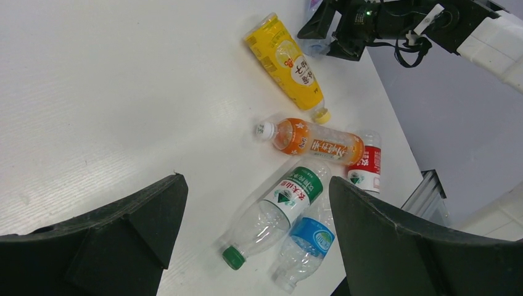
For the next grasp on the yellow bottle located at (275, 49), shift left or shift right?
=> Right
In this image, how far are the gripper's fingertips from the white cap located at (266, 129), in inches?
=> 11.0 in
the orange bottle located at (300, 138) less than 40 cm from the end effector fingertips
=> Yes
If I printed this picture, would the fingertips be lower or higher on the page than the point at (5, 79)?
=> Lower
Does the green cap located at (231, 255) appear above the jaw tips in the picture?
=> No
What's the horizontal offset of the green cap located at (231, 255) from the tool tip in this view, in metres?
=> 0.043 m left
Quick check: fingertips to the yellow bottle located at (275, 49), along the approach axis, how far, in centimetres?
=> 32.4 cm
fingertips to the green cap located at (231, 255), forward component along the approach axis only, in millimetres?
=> 40 mm
